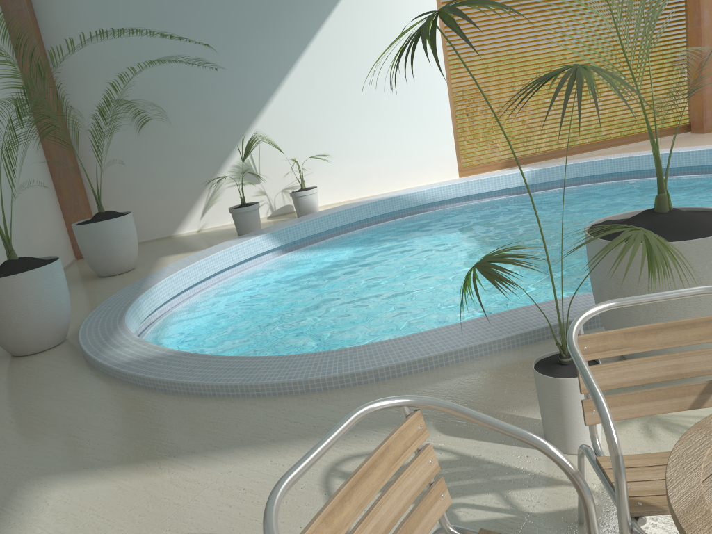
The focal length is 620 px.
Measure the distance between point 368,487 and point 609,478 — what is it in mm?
699

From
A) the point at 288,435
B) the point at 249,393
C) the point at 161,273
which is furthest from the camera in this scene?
the point at 161,273

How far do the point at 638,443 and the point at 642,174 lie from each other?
711 cm

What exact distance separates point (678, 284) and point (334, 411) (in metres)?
1.62

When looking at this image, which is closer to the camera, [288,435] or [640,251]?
[640,251]

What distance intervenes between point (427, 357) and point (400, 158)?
255 inches

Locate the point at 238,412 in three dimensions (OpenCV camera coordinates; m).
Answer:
(-0.60, 0.74, 3.14)

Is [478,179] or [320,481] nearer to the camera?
[320,481]

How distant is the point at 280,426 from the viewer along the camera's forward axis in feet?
9.59

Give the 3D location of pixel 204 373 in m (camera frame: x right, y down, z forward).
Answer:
(-0.86, 0.61, 3.51)

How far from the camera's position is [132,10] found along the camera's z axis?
8230 millimetres

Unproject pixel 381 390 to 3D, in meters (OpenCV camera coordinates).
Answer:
(0.13, 0.62, 3.11)

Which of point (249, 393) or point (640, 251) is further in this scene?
point (249, 393)

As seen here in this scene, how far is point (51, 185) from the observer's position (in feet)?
26.8

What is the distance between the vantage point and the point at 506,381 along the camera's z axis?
2.97 meters

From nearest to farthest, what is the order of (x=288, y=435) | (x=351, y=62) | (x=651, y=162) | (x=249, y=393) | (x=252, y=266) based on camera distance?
(x=288, y=435), (x=249, y=393), (x=252, y=266), (x=651, y=162), (x=351, y=62)

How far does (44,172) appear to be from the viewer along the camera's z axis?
7982mm

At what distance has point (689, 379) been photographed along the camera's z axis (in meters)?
2.70

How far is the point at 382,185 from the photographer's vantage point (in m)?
9.37

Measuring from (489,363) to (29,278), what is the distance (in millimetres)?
3341

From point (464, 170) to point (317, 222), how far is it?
296 centimetres

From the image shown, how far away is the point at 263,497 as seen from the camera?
7.86 feet

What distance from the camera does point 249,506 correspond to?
236 centimetres
